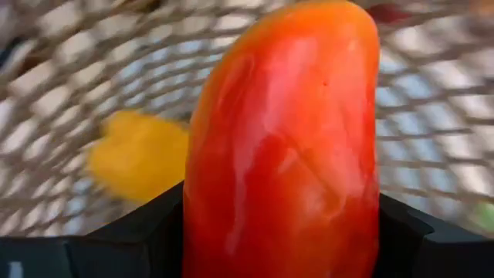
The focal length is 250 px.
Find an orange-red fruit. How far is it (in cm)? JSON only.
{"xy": [285, 139], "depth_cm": 6.2}
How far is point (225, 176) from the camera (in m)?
0.065
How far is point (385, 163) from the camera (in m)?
0.220
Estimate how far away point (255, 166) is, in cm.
6.3
